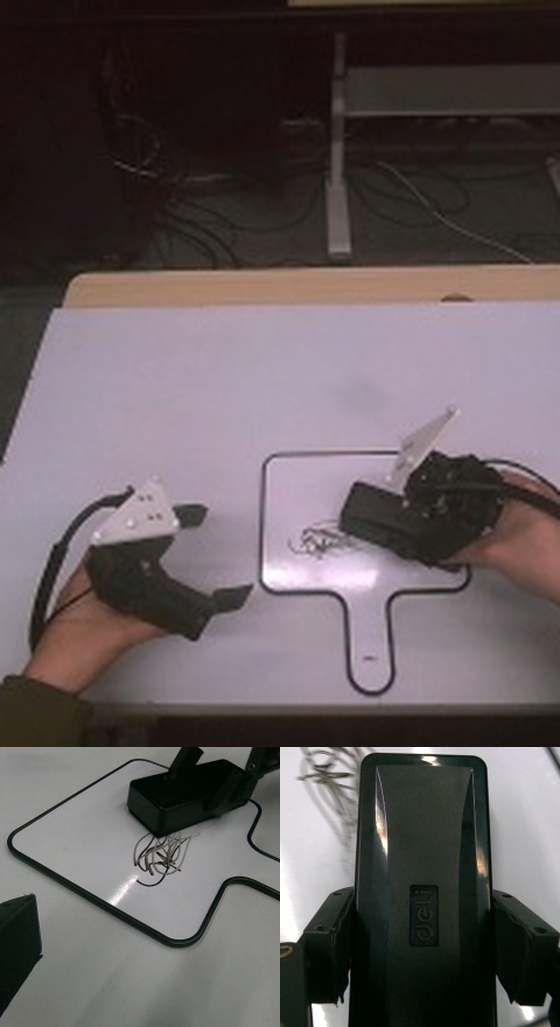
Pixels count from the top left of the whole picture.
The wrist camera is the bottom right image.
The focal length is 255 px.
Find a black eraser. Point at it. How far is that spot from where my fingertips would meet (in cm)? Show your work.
Where the fingertips would meet: at (412, 901), depth ≈ 11.2 cm
Black eraser: at (420, 892), depth ≈ 8.0 cm
Forward = object depth - fingertip depth = 8.0 - 11.2 = -3.2 cm
Right of the fingertips ≈ 0.0 cm
Down from the fingertips ≈ -0.5 cm
Straight-line distance = √(forward² + right² + down²) = √((-3.2)² + 0.0² + (-0.5)²) = 3.2 cm
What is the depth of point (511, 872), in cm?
12.2
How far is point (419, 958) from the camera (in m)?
0.076
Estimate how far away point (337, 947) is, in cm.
6.6
